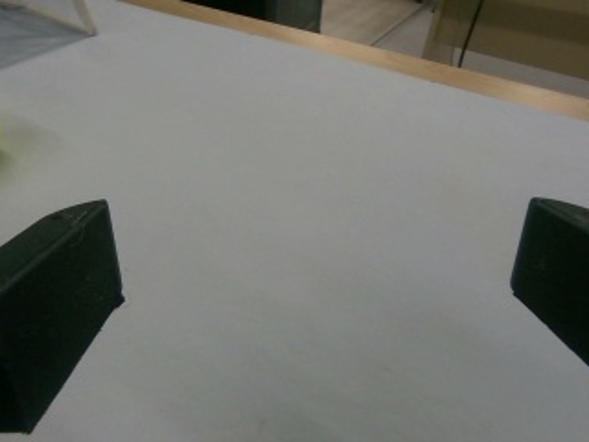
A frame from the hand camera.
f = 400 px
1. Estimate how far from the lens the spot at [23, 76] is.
34 cm
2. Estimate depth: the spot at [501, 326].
19 cm
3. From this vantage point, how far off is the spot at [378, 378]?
17 cm
